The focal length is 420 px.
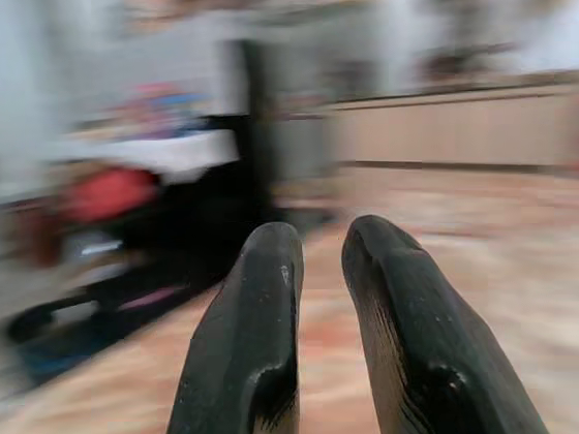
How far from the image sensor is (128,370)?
14.29 inches

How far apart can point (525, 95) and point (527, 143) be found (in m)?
0.10

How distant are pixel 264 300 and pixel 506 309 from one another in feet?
1.33

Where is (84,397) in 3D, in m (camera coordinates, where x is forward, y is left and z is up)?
(0.336, 0.162, -0.143)

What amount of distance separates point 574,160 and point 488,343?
100.4 centimetres

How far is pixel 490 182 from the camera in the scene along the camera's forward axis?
869 millimetres

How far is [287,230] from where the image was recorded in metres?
0.09

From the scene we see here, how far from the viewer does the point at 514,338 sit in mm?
356

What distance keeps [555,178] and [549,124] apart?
4.47 inches

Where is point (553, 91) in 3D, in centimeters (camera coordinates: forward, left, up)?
(85.9, -54.7, 26.0)

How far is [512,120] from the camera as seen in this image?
915 millimetres

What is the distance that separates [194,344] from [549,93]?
3.317 ft

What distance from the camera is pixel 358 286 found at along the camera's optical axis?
0.09 metres

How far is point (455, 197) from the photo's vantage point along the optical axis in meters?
0.82

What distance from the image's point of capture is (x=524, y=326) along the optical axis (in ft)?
1.23

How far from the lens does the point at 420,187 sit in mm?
872

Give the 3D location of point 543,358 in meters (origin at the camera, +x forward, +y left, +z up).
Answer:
(0.331, -0.200, -0.111)
